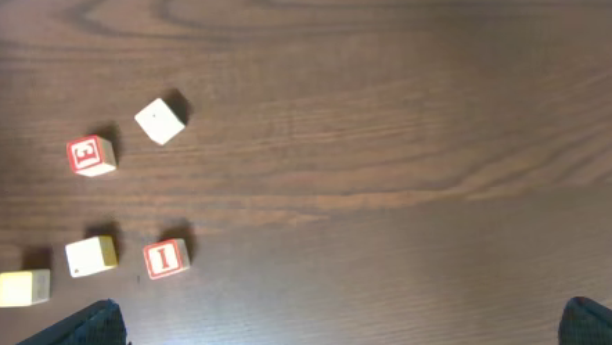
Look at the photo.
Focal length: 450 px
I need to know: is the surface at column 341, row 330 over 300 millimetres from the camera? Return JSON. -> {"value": true}
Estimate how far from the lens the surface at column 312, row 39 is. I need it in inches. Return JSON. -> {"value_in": 19.0}
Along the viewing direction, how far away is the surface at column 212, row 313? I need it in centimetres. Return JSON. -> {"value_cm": 44.8}
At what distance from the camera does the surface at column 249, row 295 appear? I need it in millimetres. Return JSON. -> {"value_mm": 449}
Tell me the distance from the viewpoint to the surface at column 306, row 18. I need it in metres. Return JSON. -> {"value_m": 0.487}
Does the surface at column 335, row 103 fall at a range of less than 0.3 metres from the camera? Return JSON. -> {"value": false}
